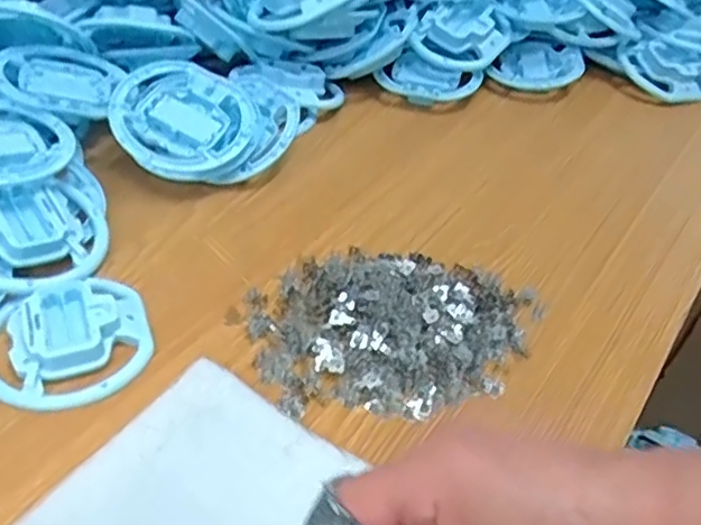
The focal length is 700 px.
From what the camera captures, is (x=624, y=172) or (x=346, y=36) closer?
(x=346, y=36)

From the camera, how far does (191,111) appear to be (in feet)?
1.851

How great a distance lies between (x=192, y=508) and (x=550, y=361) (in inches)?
9.68

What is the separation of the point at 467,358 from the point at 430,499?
0.690 feet

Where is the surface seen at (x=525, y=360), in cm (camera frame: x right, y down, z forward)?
(11.4, 6.4, 44.9)

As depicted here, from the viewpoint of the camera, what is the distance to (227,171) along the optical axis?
560mm

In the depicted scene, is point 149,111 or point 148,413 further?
point 149,111

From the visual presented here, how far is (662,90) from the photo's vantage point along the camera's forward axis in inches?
28.05

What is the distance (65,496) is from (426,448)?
0.204 meters

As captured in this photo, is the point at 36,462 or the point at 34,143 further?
the point at 34,143

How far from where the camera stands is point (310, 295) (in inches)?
18.54

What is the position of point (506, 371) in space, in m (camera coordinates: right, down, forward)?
(0.099, 0.070, 0.440)

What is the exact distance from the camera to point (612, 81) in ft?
2.425

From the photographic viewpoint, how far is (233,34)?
0.635 m

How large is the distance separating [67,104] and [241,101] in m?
0.132

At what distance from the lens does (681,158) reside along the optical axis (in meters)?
0.776

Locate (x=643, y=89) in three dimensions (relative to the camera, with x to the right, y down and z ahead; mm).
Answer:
(300, -177, 724)

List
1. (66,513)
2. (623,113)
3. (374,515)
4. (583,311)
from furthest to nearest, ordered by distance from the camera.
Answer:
(623,113) → (583,311) → (66,513) → (374,515)

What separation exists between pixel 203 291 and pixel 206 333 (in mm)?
43

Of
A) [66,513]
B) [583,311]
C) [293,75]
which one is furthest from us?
[293,75]

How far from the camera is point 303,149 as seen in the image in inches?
24.59

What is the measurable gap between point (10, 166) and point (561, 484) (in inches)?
16.30

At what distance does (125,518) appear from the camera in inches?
13.15
